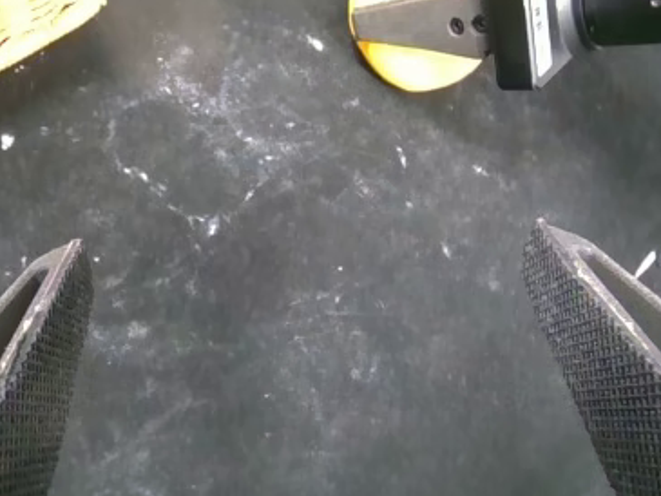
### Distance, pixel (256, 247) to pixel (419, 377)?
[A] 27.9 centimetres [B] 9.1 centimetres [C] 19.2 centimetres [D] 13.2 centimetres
B

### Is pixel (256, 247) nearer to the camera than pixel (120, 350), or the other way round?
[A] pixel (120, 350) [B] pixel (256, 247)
A

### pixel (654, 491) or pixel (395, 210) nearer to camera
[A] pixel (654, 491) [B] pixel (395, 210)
A

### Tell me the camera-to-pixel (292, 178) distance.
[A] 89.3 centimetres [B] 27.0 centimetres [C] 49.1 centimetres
B

